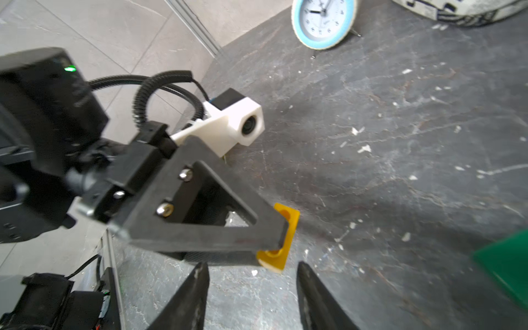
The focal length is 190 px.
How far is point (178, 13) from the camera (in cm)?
64.5
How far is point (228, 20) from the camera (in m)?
0.605
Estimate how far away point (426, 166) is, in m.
0.148
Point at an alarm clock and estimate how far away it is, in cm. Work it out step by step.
Pixel: (321, 18)
Edge pixels: (292, 24), (352, 24)
Size in the image = 352 - 292 = 60 px
Real size: about 7.8 cm
Distance = focal length * real size / size in the image = 190 * 7.8 / 60 = 24.7 cm
